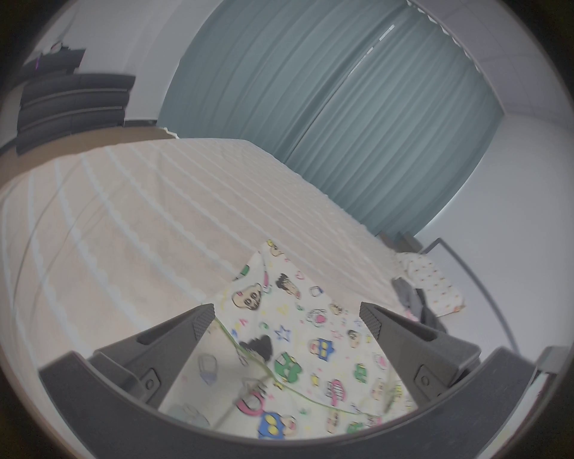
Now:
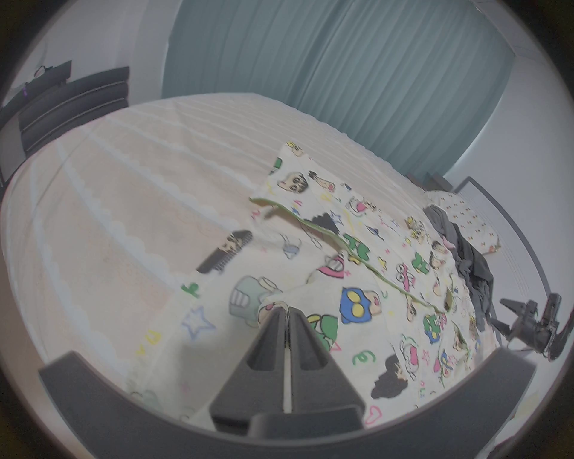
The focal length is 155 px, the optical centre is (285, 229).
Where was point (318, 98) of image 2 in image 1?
[307, 154]
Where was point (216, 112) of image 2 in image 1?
[199, 177]
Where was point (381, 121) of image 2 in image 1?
[362, 183]
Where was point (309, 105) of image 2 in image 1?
[297, 159]
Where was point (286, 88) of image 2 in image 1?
[280, 138]
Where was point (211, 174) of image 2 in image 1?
[184, 302]
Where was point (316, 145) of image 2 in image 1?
[296, 226]
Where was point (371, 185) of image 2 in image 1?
[342, 275]
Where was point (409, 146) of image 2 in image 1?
[385, 208]
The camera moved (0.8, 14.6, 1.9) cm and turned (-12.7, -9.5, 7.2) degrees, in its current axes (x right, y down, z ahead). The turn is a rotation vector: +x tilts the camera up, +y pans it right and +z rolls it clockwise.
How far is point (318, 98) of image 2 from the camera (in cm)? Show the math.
Match in image 1: (307, 154)
Lens distortion: too large to triangulate
Depth: about 106.5 cm
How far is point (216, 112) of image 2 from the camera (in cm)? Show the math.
Match in image 1: (199, 177)
Lens distortion: too large to triangulate
Depth: about 37.5 cm
